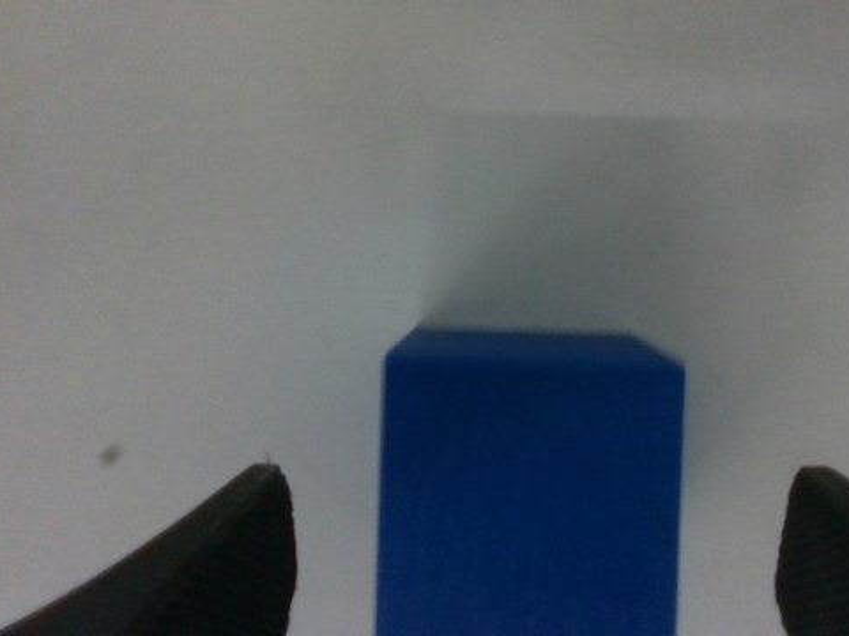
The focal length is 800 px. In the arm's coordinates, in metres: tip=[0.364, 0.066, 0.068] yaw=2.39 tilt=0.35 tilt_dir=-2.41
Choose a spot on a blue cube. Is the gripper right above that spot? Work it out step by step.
Blue cube: pixel (533, 477)
Spot straight below the gripper: (526, 527)
Gap right in the picture ≈ 0.002 m
Gap up in the picture ≈ 0.007 m
Picture right, in the arm's axes = (cos(yaw), sin(yaw)) = (cos(2.39), sin(2.39)) = (-0.731, 0.683)
Picture up, in the arm's axes = (-sin(yaw), cos(yaw)) = (-0.683, -0.731)
Move = gap right · picture right + gap up · picture up = 0.002 · (-0.731, 0.683) + 0.007 · (-0.683, -0.731) = (-0.006, -0.004) m
New position = tip + move = (0.364, 0.066) + (-0.006, -0.004) = (0.358, 0.062) m
Distance to move = √((-0.006)² + (-0.004)²) = 0.007 m
Lined up (within 0.02 m)? 0.007 < 0.02, so yes
